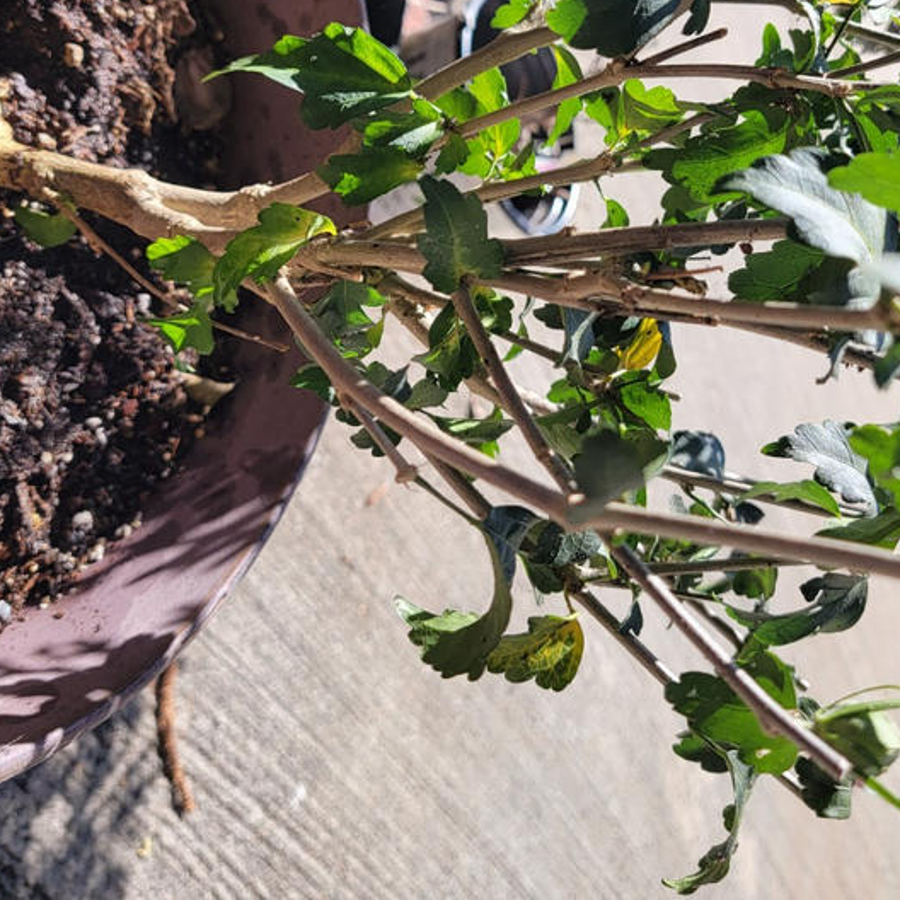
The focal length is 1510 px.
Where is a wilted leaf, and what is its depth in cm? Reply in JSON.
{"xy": [461, 628], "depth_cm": 47.6}
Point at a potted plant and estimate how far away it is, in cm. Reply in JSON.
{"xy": [604, 302], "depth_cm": 45.3}
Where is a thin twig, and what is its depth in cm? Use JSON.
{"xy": [609, 512], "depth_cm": 36.4}
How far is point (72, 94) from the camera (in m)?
0.599
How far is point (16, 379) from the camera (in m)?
0.580
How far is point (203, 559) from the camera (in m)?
0.573
